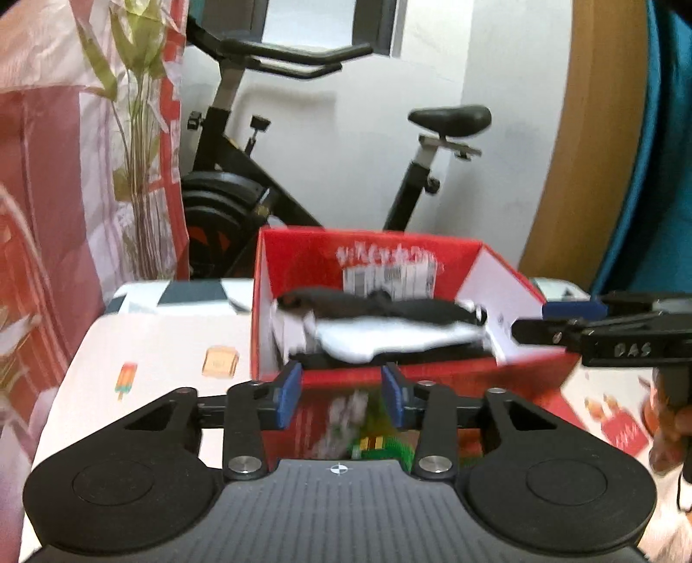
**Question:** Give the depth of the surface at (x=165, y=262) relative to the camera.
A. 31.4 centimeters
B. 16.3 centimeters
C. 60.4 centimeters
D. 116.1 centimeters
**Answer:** C. 60.4 centimeters

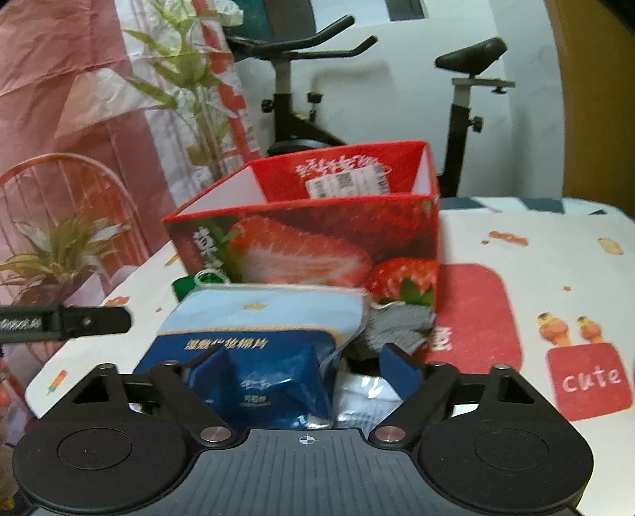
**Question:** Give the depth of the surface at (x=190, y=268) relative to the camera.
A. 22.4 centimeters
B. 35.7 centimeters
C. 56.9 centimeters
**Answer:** B. 35.7 centimeters

